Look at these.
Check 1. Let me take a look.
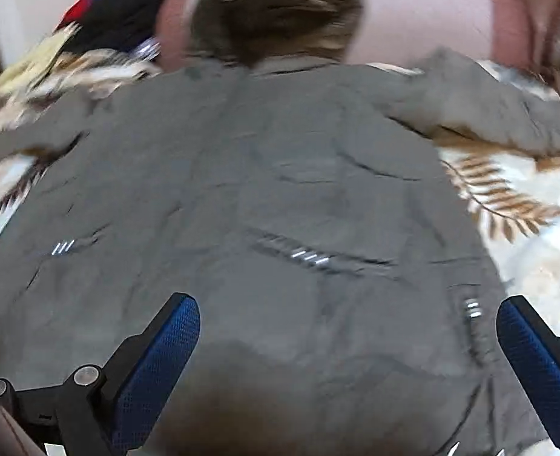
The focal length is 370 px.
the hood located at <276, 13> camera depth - 517 millimetres
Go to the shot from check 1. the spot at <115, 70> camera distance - 731 millimetres
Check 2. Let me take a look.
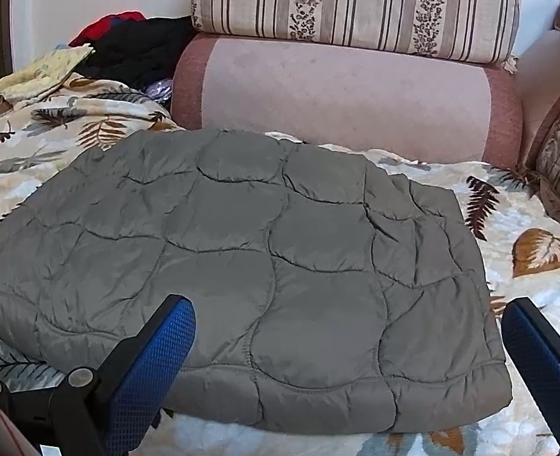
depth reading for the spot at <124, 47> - 871 millimetres
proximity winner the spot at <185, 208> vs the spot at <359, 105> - The spot at <185, 208>
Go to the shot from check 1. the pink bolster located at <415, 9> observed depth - 597 millimetres
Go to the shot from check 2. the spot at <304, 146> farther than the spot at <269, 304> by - 139 millimetres
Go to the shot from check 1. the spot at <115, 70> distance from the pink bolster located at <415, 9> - 655 millimetres
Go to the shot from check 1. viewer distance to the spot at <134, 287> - 271 millimetres
